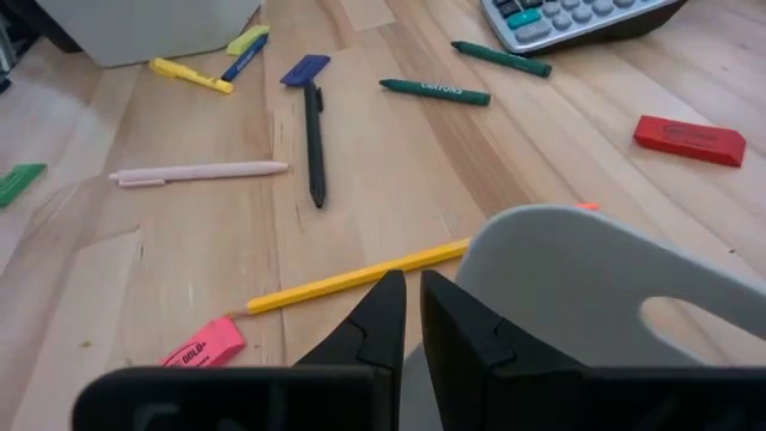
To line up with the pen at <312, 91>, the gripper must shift left.
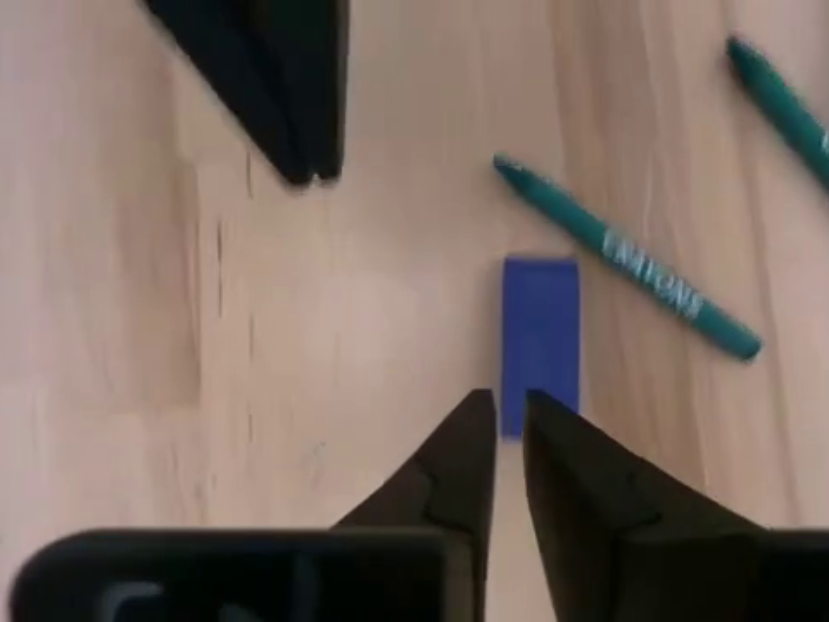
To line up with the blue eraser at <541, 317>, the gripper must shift right.
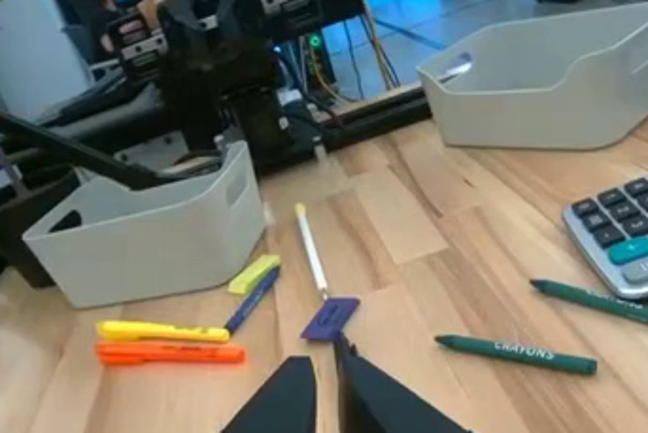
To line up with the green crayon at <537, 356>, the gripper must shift right.
